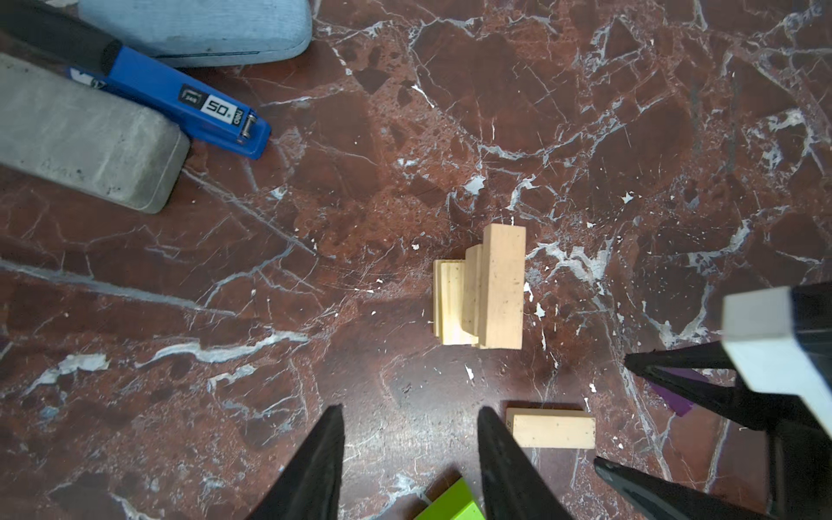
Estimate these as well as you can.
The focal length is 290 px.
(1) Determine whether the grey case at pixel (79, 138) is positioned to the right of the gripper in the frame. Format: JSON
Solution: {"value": false}
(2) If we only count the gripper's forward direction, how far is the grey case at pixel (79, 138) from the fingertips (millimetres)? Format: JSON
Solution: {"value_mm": 154}
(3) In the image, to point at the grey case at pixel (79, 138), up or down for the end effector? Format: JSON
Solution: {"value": "up"}
